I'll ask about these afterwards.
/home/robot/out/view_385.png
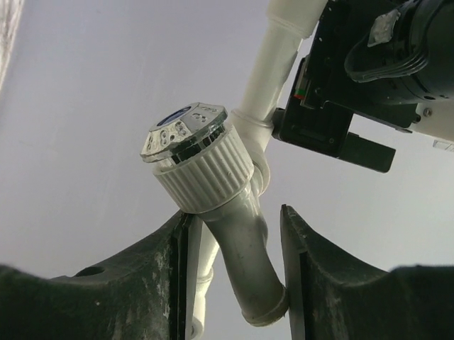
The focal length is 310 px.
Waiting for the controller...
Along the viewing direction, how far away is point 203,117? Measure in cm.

11.8 cm.

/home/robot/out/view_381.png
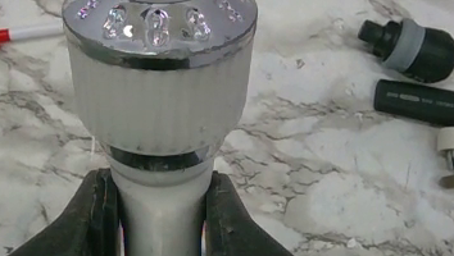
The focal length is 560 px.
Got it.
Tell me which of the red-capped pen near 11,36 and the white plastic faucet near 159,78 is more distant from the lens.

The red-capped pen.

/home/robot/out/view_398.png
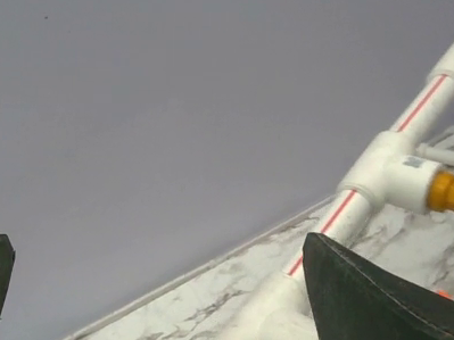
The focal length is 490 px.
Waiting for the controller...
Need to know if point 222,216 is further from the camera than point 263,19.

Yes.

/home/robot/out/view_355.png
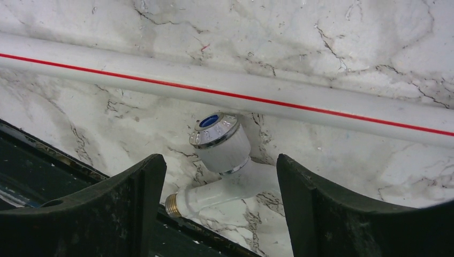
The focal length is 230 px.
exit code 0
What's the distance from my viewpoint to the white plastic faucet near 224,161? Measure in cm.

15.5 cm.

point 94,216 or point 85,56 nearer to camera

Point 94,216.

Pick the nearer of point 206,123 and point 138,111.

Point 206,123.

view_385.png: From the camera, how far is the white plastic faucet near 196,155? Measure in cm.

11.2 cm.

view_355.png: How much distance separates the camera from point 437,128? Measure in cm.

14.1 cm.

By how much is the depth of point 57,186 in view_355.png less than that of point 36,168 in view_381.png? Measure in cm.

14.4 cm.

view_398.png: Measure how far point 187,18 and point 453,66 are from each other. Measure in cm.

33.2 cm.

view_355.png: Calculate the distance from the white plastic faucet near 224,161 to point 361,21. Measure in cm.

12.5 cm.

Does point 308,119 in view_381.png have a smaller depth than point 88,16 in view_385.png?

Yes.

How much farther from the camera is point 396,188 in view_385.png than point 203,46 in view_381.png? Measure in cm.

69.2 cm.

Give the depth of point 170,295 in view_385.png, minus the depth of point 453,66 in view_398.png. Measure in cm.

-32.6 cm.

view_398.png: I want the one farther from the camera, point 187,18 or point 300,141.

Point 300,141.

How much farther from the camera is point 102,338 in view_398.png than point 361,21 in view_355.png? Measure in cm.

64.7 cm.

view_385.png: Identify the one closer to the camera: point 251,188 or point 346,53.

Point 251,188.

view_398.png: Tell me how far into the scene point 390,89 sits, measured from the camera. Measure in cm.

85.7 cm.

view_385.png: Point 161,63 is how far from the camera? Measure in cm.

68.8 cm.

